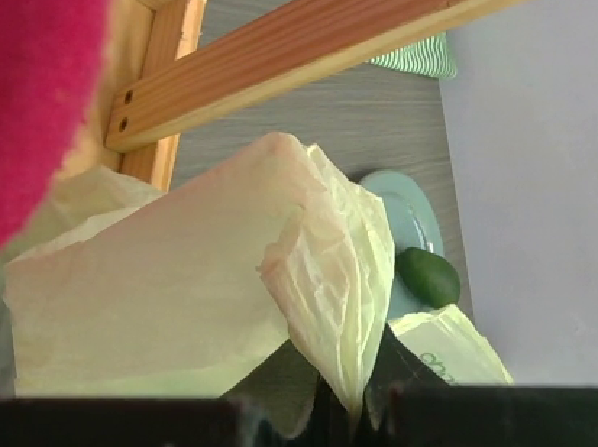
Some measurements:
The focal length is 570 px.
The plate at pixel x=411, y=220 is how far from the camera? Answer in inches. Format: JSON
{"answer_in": 28.5}
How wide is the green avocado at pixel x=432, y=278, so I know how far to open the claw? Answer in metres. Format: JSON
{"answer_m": 0.056}
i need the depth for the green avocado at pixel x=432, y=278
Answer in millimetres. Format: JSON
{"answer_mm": 674}
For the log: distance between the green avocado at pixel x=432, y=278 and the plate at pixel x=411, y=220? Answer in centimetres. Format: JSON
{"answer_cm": 8.7}
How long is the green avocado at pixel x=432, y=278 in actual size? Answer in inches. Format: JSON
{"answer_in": 3.7}
